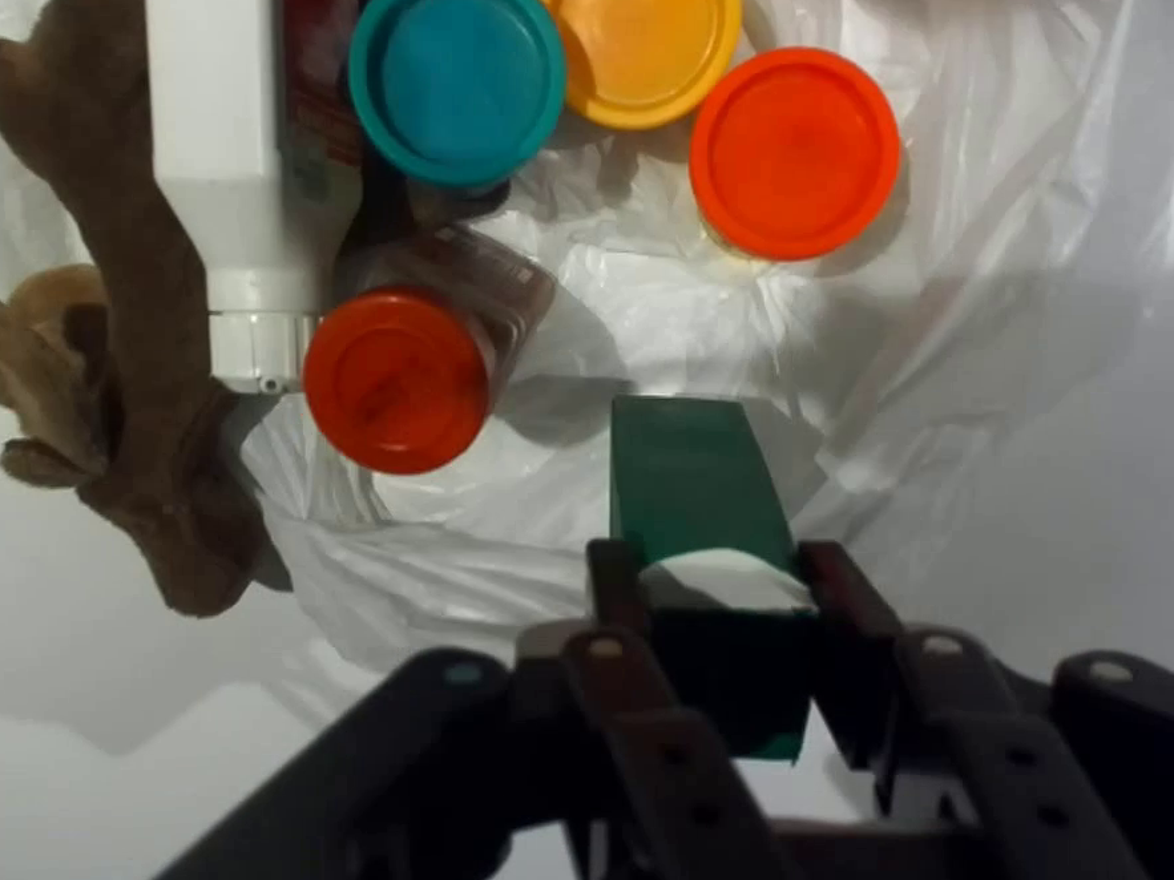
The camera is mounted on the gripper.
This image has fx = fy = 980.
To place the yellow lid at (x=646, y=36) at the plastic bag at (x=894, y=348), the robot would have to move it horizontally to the right in the image.
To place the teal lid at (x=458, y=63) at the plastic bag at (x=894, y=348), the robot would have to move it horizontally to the right in the image.
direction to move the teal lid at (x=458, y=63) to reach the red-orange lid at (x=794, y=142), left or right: right
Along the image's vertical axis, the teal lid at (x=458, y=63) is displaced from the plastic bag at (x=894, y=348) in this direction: up.
